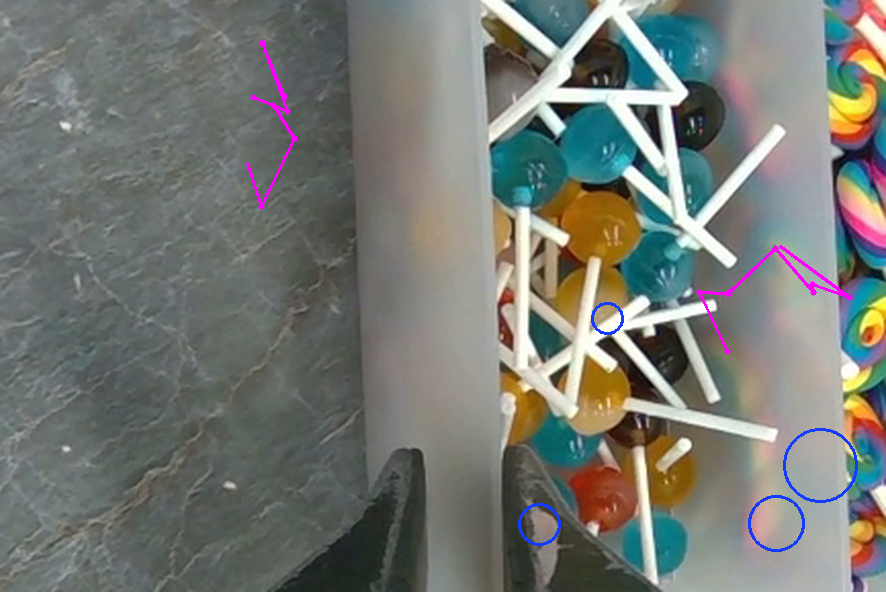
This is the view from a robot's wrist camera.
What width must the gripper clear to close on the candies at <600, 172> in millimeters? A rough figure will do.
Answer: 12 millimetres.
